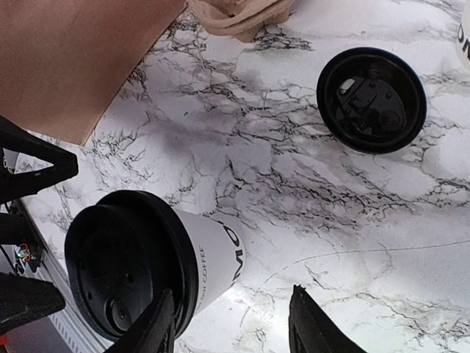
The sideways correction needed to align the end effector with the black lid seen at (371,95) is 117mm right.
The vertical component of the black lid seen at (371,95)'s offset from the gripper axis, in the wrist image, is 67mm up.
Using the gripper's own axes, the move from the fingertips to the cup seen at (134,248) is 41mm left, 16mm up and 14mm forward.
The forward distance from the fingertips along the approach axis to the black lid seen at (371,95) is 128mm.
